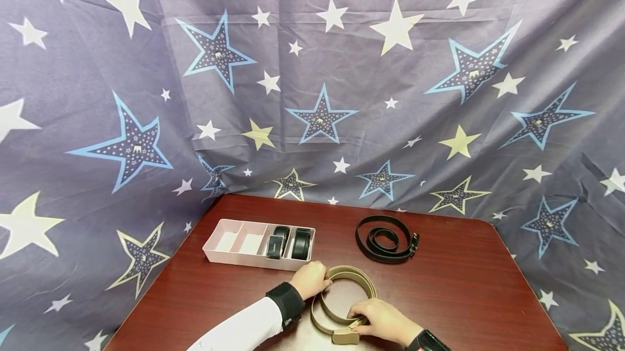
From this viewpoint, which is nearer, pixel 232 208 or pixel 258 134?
pixel 258 134

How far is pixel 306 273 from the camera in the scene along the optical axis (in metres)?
0.526

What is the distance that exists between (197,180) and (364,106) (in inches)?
20.19

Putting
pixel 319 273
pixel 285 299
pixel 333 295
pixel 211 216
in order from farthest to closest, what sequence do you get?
1. pixel 211 216
2. pixel 333 295
3. pixel 319 273
4. pixel 285 299

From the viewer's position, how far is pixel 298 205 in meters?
0.894

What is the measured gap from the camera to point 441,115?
0.606m

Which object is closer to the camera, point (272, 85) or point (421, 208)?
point (272, 85)

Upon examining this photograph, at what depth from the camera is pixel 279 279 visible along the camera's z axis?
63.9 cm

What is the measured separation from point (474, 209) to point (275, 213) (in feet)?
2.280

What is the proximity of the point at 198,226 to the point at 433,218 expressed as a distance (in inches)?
32.06

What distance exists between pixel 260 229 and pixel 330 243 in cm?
22.4

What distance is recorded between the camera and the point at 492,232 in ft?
2.643

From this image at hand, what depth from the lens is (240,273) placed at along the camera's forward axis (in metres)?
0.647

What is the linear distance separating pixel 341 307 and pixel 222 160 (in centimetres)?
60.2

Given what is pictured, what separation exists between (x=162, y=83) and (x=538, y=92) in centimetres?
84.2

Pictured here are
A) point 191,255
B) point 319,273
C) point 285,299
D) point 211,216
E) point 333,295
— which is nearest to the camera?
point 285,299

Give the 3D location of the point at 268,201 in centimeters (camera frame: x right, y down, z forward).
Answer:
(-20.6, 10.8, 89.6)

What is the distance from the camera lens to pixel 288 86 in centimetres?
60.5

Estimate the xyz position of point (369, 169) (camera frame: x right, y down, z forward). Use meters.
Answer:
(0.153, -0.025, 0.788)

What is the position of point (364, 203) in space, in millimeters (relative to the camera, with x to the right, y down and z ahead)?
(152, 114, 881)

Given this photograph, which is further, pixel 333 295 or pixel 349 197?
pixel 349 197

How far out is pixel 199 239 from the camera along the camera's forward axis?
2.425 feet

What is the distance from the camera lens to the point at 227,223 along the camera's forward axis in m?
0.718
